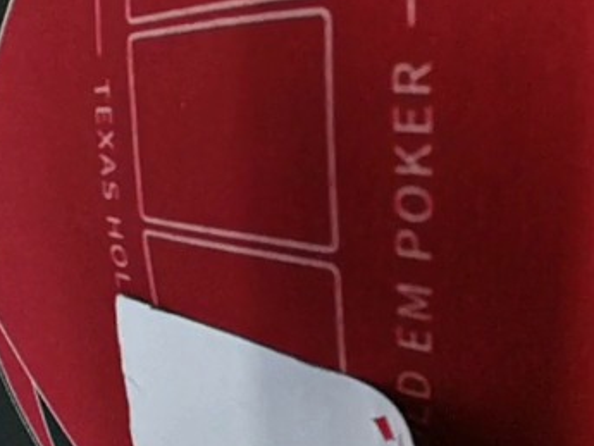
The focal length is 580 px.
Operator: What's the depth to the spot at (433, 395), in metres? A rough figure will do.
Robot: About 0.08 metres.
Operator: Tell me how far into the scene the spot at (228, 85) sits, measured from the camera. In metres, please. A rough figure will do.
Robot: About 0.09 metres.
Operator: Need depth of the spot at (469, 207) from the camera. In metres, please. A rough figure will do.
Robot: About 0.07 metres.
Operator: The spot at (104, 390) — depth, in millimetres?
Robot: About 142 millimetres.
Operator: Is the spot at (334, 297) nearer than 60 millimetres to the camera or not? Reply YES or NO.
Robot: NO.
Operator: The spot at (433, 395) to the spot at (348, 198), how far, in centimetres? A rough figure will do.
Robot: About 3 centimetres.
